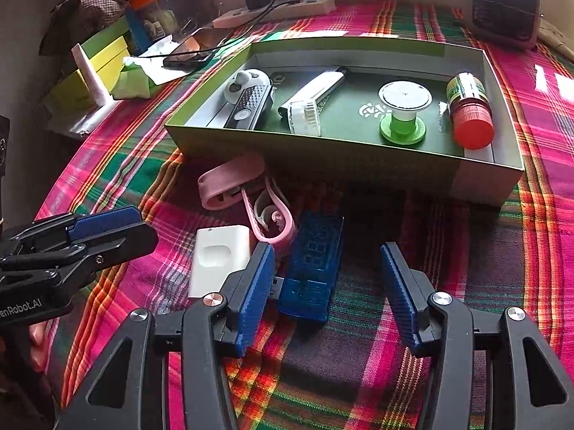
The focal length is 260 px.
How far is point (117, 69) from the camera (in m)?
0.412
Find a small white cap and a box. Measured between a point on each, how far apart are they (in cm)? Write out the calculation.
Small white cap: at (303, 113), depth ≈ 16.7 cm
Box: at (350, 150), depth ≈ 13.5 cm
Offset across the image ≈ 3.9 cm
Depth offset = 16.7 - 13.5 = 3.2 cm
Total distance = √(offset across the image² + depth offset²) = √(3.9² + 3.2²) = 5.0 cm
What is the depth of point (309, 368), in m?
0.096
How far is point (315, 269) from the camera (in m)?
0.116
